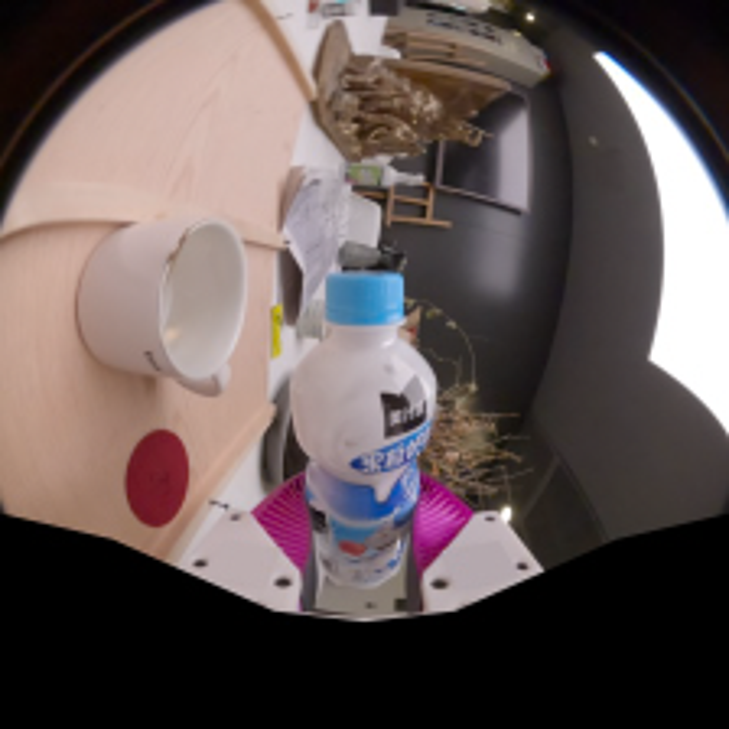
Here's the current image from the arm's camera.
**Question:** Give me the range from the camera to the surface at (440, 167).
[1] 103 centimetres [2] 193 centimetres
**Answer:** [2] 193 centimetres

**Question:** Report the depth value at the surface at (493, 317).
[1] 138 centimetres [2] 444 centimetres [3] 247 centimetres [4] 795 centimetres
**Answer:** [3] 247 centimetres

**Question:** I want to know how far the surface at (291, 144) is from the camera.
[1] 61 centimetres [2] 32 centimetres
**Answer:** [2] 32 centimetres

